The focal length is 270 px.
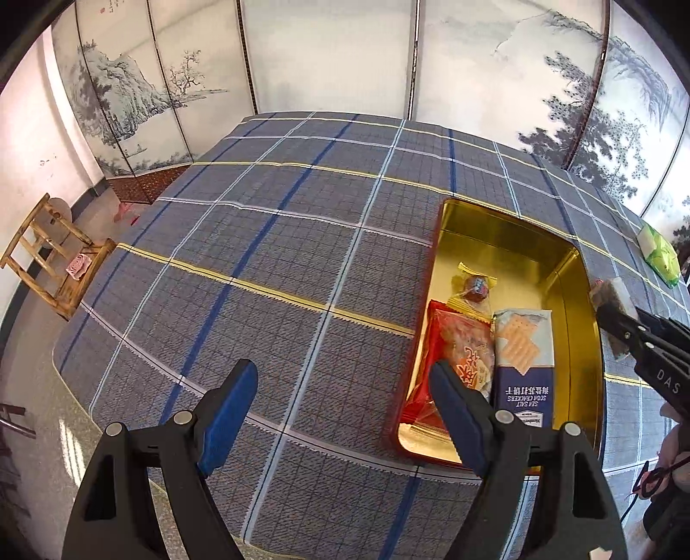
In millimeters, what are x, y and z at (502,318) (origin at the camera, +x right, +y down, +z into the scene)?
(124, 20, 181)

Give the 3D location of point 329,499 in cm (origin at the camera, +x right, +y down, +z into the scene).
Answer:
(-1.0, 14.5, 14.4)

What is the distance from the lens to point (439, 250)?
0.267m

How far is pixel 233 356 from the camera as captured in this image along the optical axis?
0.681ft

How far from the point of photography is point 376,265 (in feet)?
0.841

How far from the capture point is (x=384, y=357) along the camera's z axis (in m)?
0.206

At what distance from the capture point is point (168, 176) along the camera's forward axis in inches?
43.00

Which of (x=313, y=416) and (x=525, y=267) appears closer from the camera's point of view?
(x=313, y=416)

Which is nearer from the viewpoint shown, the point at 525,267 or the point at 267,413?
the point at 267,413

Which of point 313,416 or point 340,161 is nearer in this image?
point 313,416

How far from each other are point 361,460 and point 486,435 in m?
0.128

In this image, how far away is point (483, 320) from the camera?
0.198 m

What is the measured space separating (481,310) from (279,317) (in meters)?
0.174

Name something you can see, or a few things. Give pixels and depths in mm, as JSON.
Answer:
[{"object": "red pack", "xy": [461, 349], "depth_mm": 167}]

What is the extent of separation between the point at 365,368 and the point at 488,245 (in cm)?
19.8

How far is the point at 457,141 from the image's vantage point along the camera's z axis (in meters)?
0.430

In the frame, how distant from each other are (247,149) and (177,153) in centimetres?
94.8

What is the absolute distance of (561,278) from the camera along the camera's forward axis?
235 millimetres
